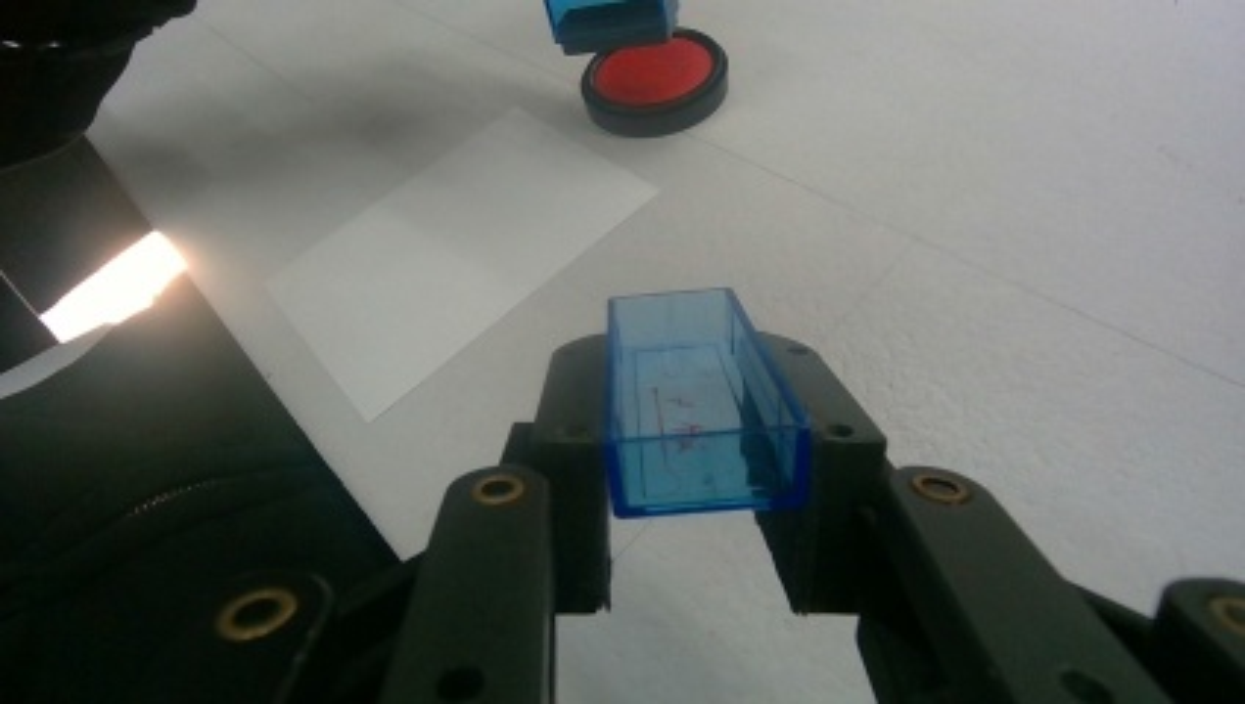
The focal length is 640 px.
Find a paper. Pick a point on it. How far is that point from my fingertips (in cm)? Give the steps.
Where the fingertips would meet: pixel (671, 388), depth ≈ 11.2 cm
Paper: pixel (433, 262), depth ≈ 26.8 cm
Ahead = object depth - fingertip depth = 26.8 - 11.2 = 15.6 cm
Right of the fingertips ≈ -8.8 cm
Down from the fingertips ≈ -4.4 cm
Total distance = √(ahead² + right² + down²) = √(15.6² + (-8.8)² + (-4.4)²) = 18.4 cm
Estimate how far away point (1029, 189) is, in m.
0.232
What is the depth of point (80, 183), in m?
0.360
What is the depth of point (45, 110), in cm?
28.8
